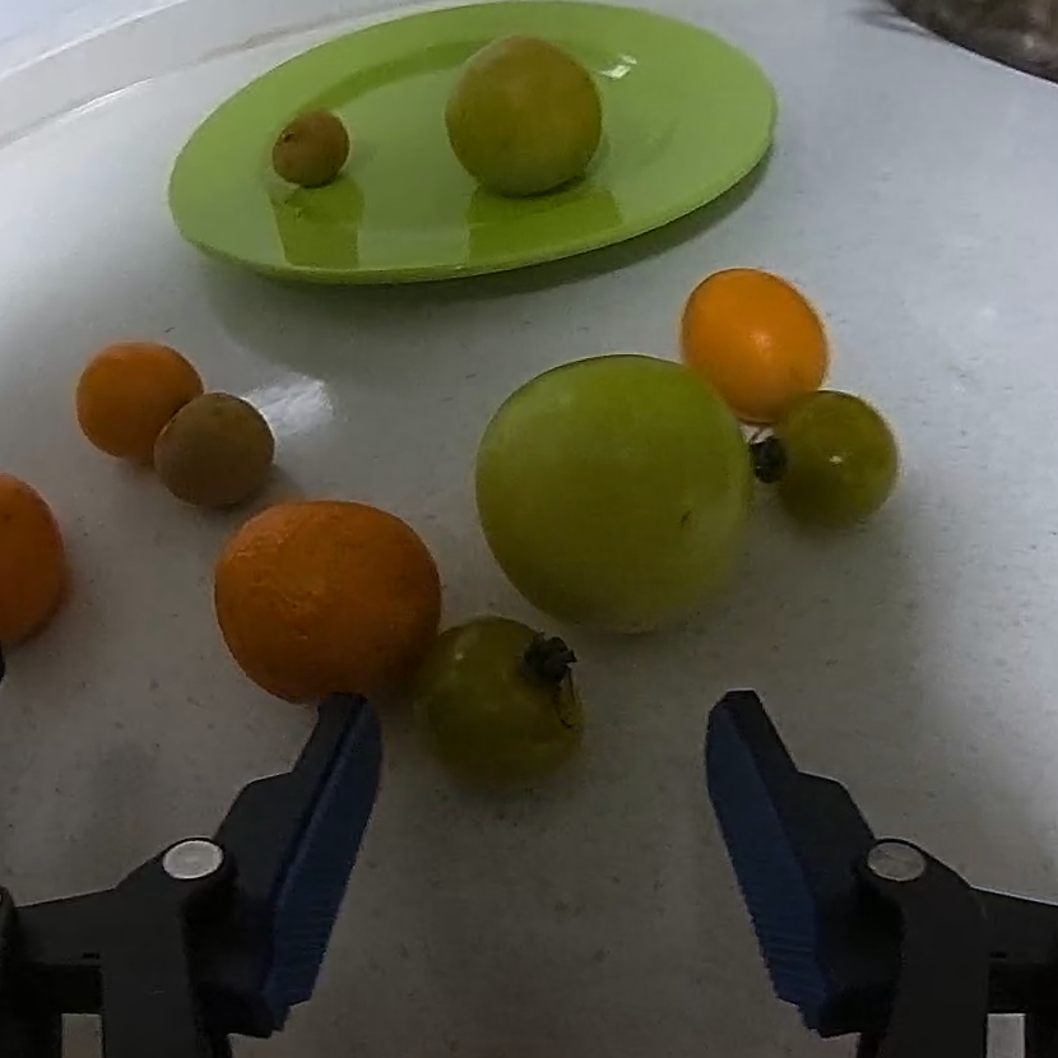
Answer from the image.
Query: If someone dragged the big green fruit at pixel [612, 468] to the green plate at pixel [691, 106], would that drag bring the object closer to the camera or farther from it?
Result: Farther
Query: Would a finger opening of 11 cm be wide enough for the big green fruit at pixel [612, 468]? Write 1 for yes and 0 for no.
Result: 1
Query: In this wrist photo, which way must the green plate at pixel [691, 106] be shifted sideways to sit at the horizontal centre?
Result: Left
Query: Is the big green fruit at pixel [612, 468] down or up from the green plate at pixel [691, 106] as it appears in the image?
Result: Down
